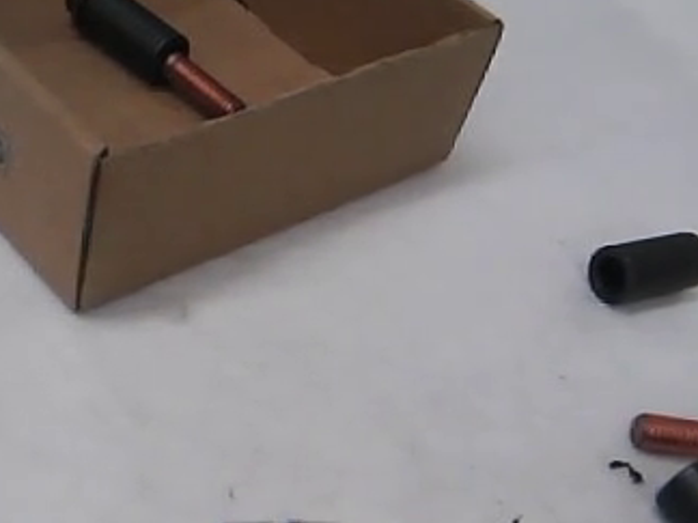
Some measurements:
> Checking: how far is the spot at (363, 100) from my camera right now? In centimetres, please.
Around 29.1 centimetres.
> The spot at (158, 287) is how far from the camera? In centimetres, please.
Around 27.3 centimetres.
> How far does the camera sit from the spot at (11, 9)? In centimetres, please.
Around 34.6 centimetres.
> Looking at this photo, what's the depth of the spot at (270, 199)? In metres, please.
Around 0.287 metres.
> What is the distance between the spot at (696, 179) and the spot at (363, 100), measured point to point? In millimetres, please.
Around 156 millimetres.
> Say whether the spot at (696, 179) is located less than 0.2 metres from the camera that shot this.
No.
